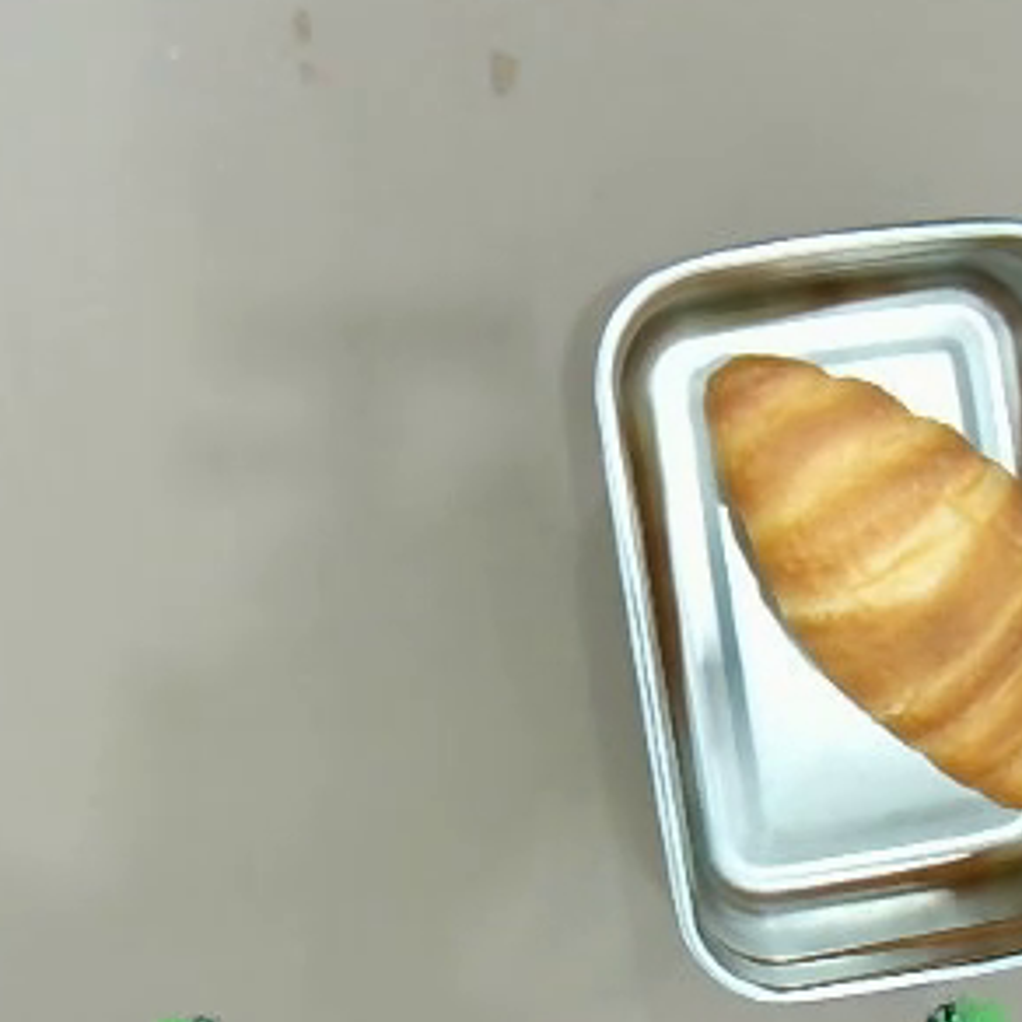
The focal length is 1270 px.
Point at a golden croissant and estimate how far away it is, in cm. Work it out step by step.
Location: (897, 551)
Opposite edges: (824, 668), (988, 459)
Span in pixels = sqrt((988 - 824)^2 + (668 - 459)^2) = 266 px
Actual span ≈ 6.7 cm
Distance from the camera = focal length * actual span / span in pixels = 1270 * 6.7 / 266 = 32.0 cm
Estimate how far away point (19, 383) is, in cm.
34.4
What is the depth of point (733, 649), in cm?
34.8
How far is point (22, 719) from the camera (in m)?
0.37
